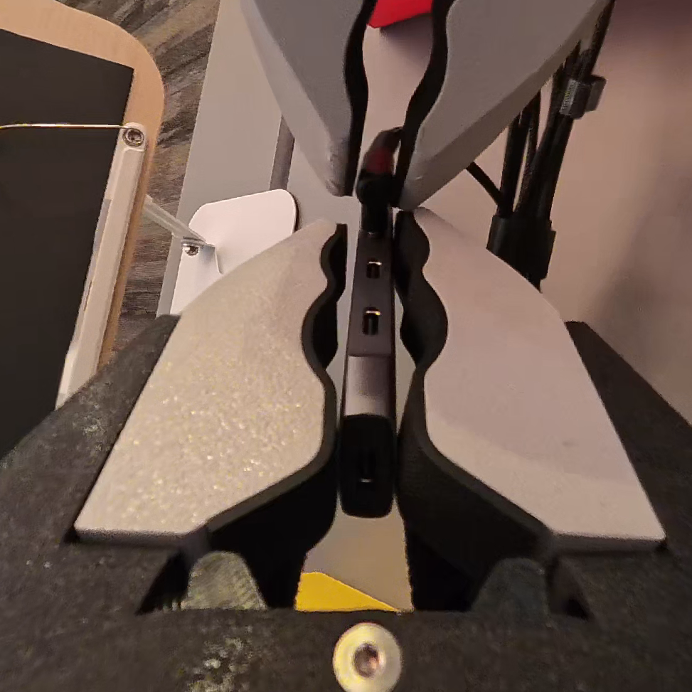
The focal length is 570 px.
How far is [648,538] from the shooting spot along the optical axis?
66 mm

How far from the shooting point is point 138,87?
1.134ft

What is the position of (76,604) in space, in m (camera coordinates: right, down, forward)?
(-0.026, 0.024, 0.063)

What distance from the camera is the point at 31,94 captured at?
323mm

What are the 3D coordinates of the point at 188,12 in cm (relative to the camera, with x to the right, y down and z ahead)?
(-68.7, -148.7, 235.0)

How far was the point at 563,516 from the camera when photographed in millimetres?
68

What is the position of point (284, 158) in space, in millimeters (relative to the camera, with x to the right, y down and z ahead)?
(-50, -162, 461)

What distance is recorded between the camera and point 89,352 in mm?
330

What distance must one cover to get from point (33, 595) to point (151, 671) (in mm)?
18

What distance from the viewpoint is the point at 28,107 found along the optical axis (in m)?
0.32

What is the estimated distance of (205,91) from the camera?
1.886 feet

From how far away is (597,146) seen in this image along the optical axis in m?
0.27

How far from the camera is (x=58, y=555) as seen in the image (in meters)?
0.07
